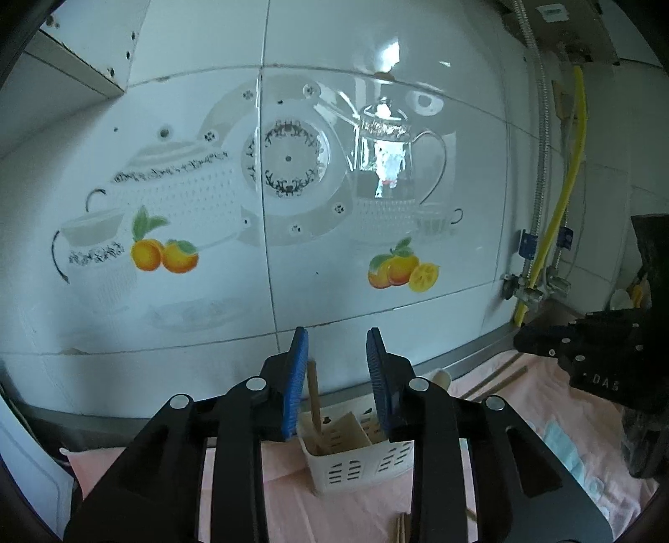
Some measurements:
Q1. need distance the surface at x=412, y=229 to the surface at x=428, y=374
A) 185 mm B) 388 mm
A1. A

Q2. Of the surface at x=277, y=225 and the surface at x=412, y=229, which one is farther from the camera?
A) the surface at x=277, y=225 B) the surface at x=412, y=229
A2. B

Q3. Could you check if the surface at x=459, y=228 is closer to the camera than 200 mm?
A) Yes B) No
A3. B

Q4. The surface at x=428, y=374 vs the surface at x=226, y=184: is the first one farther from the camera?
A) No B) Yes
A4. B

